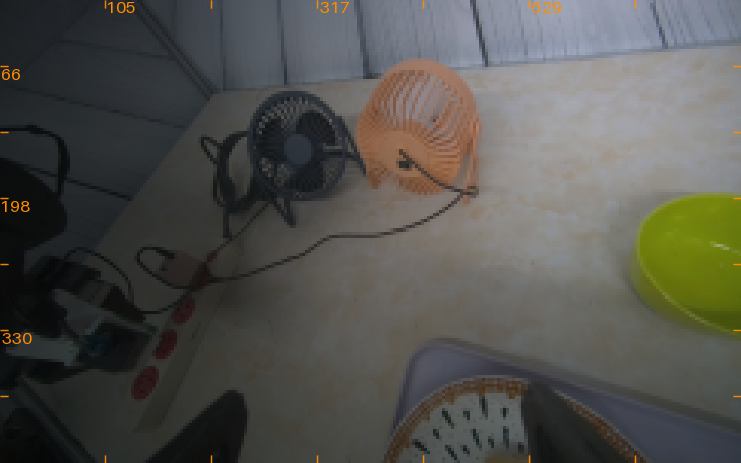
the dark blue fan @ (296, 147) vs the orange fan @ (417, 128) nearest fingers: the orange fan
